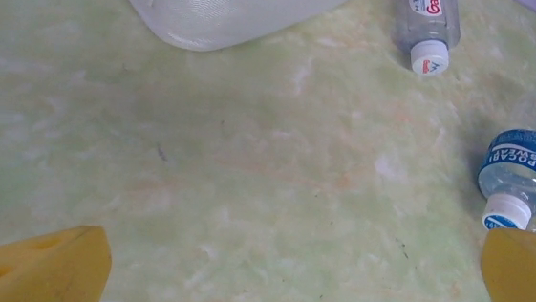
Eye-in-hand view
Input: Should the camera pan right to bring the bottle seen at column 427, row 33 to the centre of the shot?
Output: Yes
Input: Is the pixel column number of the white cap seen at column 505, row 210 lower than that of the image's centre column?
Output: No
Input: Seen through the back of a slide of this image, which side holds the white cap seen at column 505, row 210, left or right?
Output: Left
